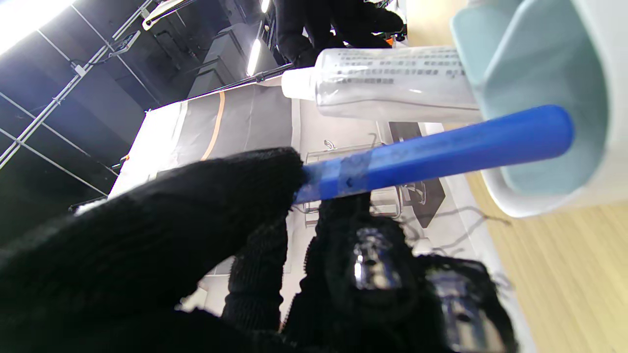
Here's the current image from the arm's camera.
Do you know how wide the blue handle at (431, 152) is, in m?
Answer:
0.014 m
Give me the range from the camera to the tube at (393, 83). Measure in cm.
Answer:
12.5 cm
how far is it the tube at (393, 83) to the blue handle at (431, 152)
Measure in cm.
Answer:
5.2 cm
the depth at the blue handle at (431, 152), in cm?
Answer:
8.7 cm
